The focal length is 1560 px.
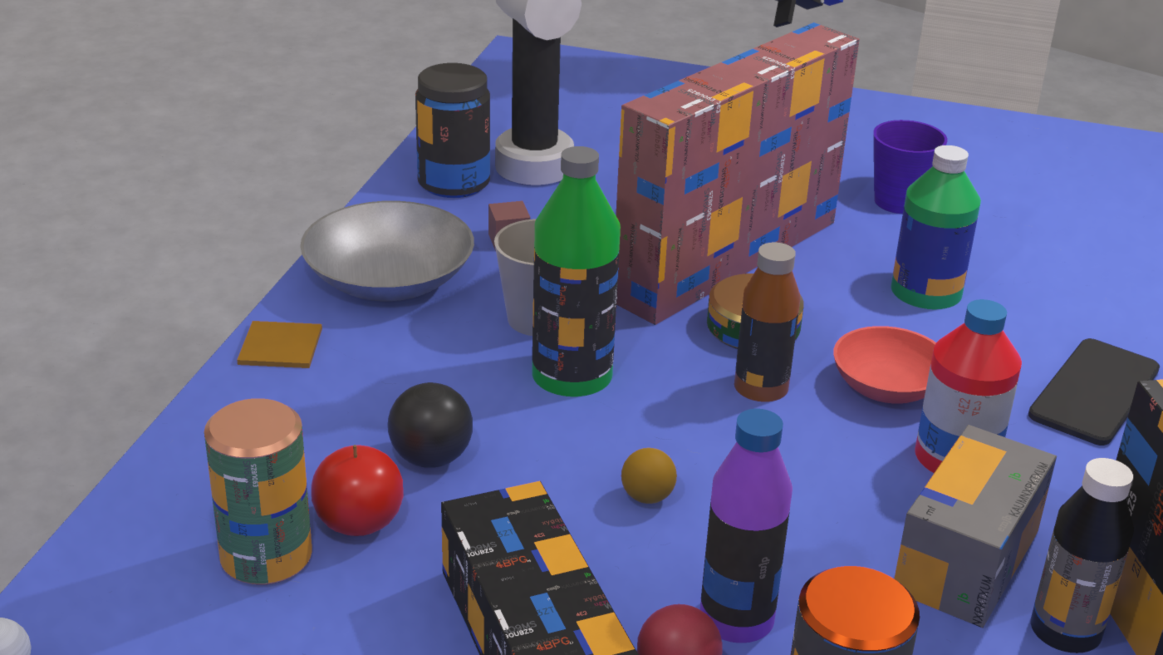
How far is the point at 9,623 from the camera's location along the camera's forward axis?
1.016 metres

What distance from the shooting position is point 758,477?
1.009 metres

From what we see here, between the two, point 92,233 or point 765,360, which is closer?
point 765,360

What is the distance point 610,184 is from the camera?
1639mm

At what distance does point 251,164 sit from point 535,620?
2.539 meters

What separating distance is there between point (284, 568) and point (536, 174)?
631 mm

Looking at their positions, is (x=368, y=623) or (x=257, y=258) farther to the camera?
(x=257, y=258)

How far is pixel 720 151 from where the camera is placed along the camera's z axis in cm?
137.6

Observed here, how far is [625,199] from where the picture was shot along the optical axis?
1375 mm

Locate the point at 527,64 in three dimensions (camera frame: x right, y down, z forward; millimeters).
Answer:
(-55, -265, 1571)

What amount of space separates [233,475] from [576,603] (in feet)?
0.817

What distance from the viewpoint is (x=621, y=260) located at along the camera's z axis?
1.410m

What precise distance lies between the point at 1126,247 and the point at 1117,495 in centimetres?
61.0

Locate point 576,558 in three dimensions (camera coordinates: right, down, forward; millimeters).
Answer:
(-3, 155, 1045)

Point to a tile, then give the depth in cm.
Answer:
[280, 344], 135.8 cm

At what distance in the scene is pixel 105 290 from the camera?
2.932 meters

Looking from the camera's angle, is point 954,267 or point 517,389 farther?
point 954,267

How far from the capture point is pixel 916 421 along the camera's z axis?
130.2 centimetres
